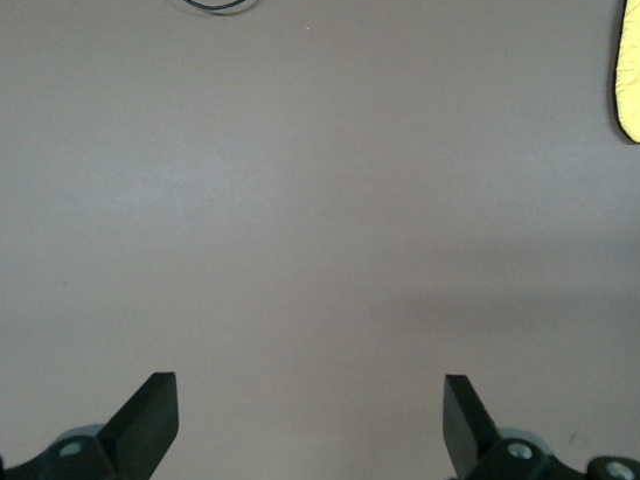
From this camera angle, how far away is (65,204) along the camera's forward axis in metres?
0.642

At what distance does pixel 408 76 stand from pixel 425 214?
190 millimetres

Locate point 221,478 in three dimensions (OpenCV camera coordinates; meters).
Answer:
(-0.141, 0.342, 0.660)

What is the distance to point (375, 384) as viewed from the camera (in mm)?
640

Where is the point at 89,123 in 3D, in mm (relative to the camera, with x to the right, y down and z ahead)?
(-319, -162, 633)

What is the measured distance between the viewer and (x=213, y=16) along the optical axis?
616 mm

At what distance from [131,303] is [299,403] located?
0.906ft

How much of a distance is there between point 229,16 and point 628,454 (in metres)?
0.834

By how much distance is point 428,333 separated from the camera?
2.071 feet

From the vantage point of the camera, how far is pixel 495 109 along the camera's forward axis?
1.989ft

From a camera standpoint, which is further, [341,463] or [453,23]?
[341,463]

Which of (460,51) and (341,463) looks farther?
(341,463)

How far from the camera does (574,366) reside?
62.6 centimetres

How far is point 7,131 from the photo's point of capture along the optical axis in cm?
63.9

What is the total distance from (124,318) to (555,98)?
674 mm

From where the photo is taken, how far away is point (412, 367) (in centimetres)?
63.6

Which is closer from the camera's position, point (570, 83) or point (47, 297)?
point (570, 83)

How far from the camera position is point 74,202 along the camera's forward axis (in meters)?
0.642

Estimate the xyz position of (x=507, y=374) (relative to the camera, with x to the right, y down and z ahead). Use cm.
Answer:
(26.5, 19.0, 63.1)

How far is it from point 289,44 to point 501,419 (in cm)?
60.3

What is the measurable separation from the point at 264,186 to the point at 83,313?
12.37 inches
